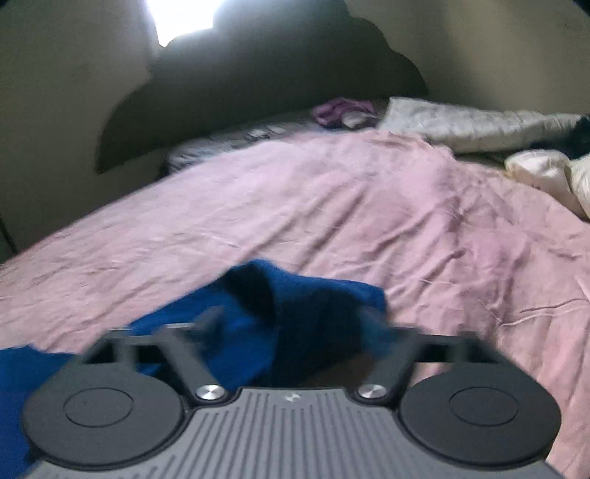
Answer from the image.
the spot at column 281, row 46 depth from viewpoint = 118.2 cm.
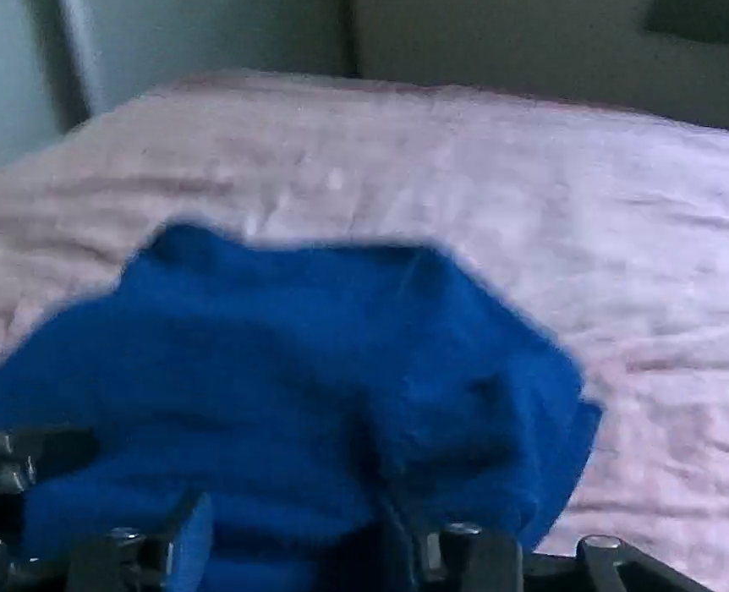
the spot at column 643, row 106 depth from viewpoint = 130.3 cm.
